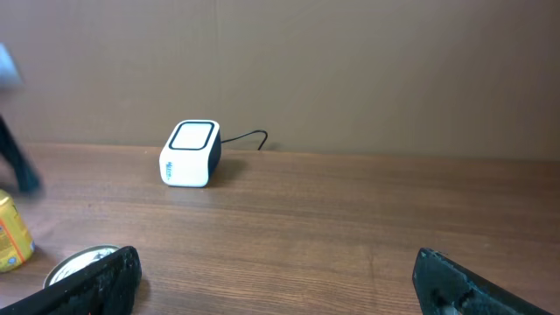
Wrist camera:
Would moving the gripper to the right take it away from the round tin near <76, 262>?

yes

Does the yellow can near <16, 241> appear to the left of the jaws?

yes

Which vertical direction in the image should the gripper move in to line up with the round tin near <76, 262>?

down

